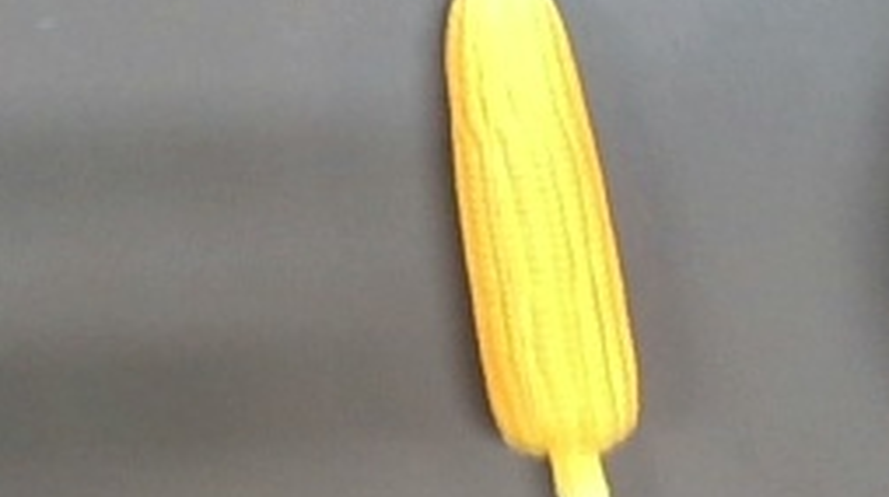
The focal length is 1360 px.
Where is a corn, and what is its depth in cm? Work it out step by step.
Pixel: (530, 173)
Edges: (463, 231), (608, 207)
Apparent size = sqrt((608 - 463)**2 + (231 - 207)**2) = 147 px
True size ~ 4.7 cm
Distance from the camera = focal length * true size / apparent size = 1360 * 4.7 / 147 = 43.5 cm
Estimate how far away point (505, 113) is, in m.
0.425
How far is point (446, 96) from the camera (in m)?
0.457
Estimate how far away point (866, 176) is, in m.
0.461
